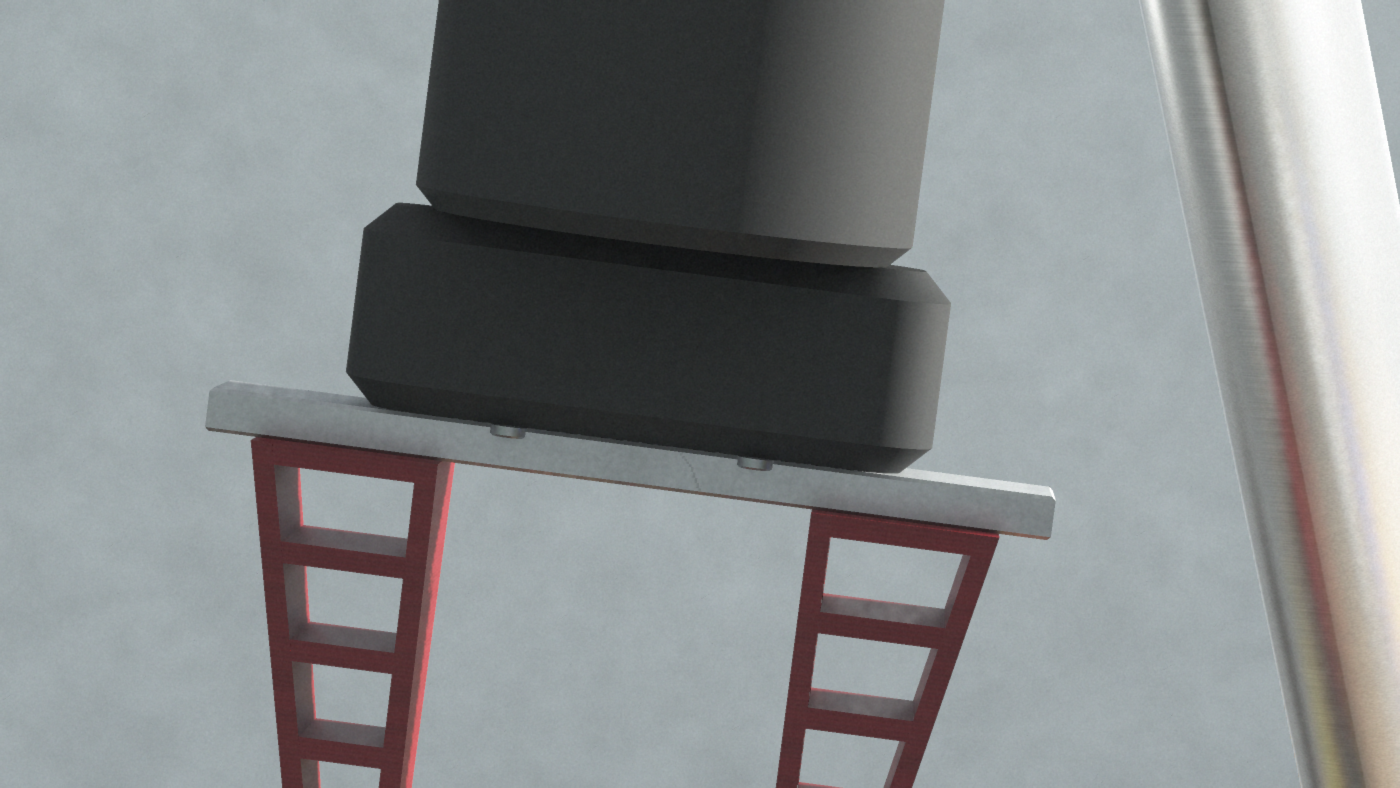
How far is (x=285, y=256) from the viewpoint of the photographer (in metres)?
3.552

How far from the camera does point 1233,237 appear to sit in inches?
44.92

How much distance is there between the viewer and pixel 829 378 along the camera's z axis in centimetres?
75.7

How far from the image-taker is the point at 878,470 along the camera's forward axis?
76.2 cm

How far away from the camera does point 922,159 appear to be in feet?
2.510

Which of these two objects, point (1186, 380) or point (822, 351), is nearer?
point (822, 351)

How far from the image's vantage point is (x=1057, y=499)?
3.553 meters

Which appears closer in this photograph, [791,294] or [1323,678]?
[791,294]

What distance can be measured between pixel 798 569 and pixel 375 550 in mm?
2832

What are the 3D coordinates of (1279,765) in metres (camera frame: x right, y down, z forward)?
(0.374, 0.240, 3.604)

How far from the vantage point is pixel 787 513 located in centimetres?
357.8

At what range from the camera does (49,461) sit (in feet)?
11.891

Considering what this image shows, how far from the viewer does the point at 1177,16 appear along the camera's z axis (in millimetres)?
1123

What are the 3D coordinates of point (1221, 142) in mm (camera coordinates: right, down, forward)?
(106, -51, 1132)

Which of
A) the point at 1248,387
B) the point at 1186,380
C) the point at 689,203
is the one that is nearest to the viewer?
the point at 689,203

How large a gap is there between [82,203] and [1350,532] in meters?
2.454

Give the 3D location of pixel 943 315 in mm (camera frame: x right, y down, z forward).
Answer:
(33, -11, 763)

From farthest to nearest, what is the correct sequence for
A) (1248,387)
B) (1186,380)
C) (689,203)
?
(1186,380)
(1248,387)
(689,203)

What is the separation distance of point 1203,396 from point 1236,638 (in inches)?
6.61

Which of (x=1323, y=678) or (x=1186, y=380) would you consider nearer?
(x=1323, y=678)

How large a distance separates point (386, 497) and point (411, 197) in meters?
0.208

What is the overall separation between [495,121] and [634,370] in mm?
41

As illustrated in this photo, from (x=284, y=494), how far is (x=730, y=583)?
2.837m
